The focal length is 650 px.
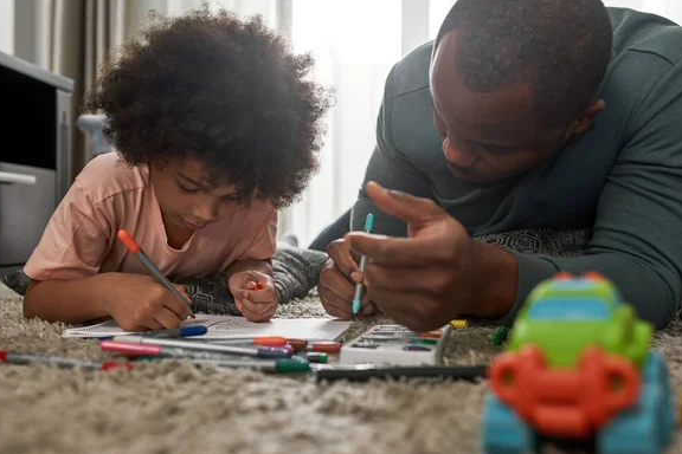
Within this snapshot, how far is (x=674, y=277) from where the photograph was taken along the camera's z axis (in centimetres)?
79

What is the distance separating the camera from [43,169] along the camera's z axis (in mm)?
1851

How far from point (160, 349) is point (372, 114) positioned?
1.99 meters

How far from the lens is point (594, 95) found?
84 centimetres

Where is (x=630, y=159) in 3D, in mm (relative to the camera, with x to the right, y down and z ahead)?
(400, -94, 891)

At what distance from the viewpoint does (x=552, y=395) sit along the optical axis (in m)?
0.34

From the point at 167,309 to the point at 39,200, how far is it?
3.89ft

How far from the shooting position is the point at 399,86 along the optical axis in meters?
1.16

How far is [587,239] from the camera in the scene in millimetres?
1049

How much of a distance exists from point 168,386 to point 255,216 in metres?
0.66

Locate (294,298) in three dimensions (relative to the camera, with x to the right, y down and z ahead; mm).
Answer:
(-95, 145, 1312)

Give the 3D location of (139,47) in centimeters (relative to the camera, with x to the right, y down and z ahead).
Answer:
(-32, -28, 101)

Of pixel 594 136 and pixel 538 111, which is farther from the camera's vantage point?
pixel 594 136

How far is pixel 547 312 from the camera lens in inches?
14.3

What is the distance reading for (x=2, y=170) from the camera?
64.0 inches

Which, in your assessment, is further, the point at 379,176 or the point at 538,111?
the point at 379,176

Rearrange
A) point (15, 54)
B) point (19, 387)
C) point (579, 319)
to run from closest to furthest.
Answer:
point (579, 319) < point (19, 387) < point (15, 54)

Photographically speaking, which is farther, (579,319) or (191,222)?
(191,222)

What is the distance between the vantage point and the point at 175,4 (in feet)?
8.51

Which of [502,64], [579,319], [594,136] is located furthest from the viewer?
[594,136]

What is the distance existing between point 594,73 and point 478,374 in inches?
17.6

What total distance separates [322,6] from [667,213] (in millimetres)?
1969

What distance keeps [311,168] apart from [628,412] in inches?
32.4
